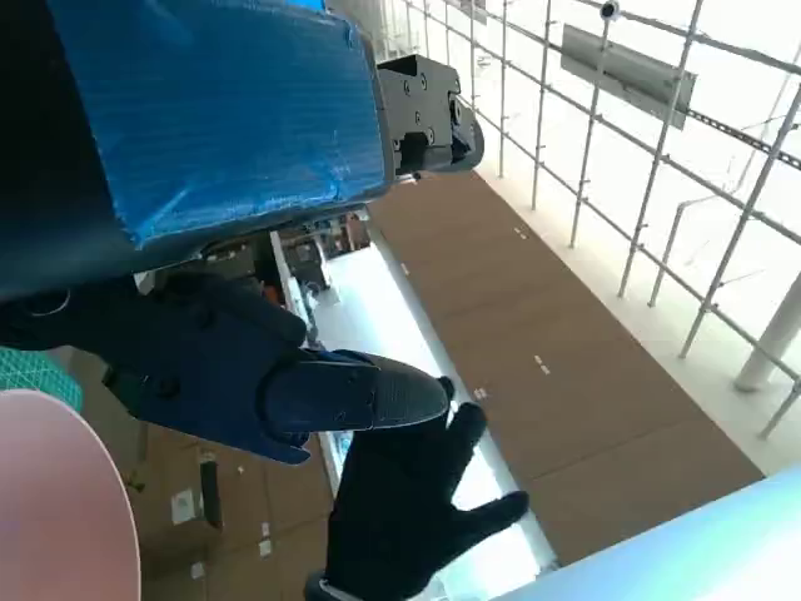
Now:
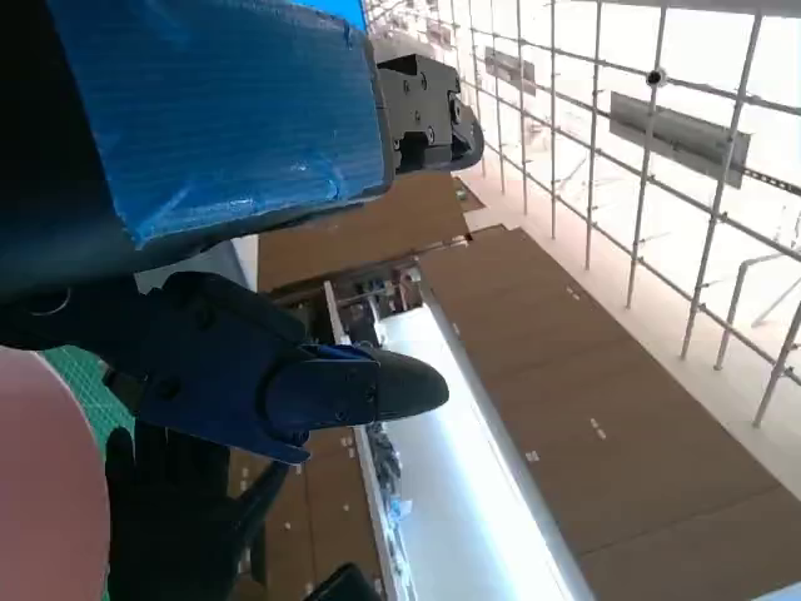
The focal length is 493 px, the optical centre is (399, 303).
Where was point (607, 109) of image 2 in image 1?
[559, 43]
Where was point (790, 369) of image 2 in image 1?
[715, 306]
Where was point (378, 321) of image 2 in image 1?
[325, 261]
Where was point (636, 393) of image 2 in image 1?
[578, 330]
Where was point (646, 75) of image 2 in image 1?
[600, 7]
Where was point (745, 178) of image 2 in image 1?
[688, 119]
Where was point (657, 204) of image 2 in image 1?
[603, 144]
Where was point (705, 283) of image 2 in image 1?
[644, 224]
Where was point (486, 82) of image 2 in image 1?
[435, 7]
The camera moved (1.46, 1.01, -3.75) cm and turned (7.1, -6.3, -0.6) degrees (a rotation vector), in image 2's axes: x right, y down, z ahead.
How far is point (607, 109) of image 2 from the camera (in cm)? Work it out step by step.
In image 1: (559, 43)
Lens distortion: small
Without the rotation = (559, 43) rotated by (-7.1, 6.3, 0.6) degrees = (613, 110)
Disparity in x = 613 - 607 = 6 px, too small to triangulate
Depth by eye: about 313.9 cm
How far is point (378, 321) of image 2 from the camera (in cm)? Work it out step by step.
In image 1: (325, 261)
Lens distortion: small
Without the rotation = (325, 261) rotated by (-7.1, 6.3, 0.6) degrees = (380, 322)
Disparity in x = 380 - 378 = 2 px, too small to triangulate
Depth by eye: about 352.1 cm
